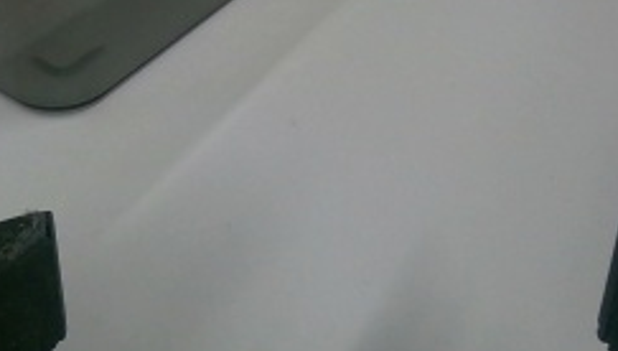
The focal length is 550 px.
The point at (352, 141) is how far from the camera?
Answer: 20.9 centimetres
how far is the point at (509, 34) from the point at (235, 123) in real life
Answer: 14.6 centimetres
What's the distance to the point at (306, 184) from the camera position?
Answer: 19.2 centimetres
Which sits further from the lens, the point at (235, 123) or the point at (509, 34)?
Answer: the point at (509, 34)
The point at (370, 21) — depth?
Answer: 25.9 centimetres
